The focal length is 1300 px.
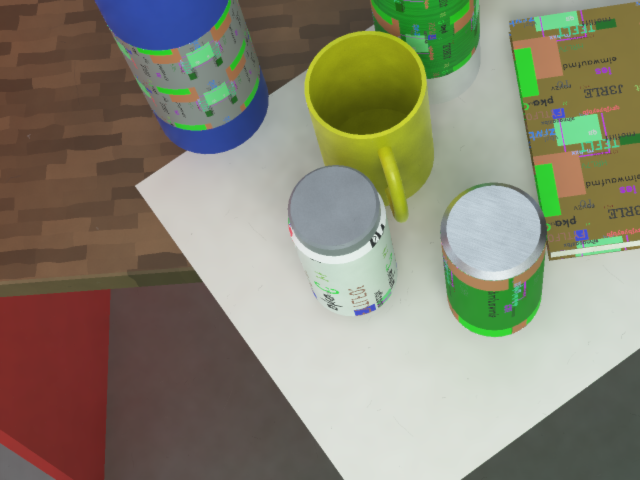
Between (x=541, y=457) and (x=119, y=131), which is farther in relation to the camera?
(x=541, y=457)

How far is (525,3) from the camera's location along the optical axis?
1004 millimetres

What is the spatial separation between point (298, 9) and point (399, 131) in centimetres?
21.6

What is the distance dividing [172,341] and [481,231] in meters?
0.992

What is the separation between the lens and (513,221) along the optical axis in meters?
0.806

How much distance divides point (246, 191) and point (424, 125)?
0.520ft

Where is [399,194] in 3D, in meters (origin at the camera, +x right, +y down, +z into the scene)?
(0.053, -0.030, 0.865)

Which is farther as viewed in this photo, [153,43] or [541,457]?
[541,457]

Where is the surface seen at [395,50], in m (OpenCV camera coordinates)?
(0.052, -0.130, 0.890)

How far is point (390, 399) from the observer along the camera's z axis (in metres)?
0.899

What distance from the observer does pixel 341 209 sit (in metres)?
0.816

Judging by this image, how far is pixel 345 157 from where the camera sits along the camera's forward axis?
0.887 m

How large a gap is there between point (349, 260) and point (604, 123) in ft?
0.786

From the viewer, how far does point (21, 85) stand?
3.394 feet

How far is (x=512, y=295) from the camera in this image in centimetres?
82.7

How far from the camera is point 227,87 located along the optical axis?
3.000 ft

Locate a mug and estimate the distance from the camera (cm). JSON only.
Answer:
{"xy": [372, 102], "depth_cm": 97.1}

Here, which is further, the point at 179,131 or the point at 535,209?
the point at 179,131
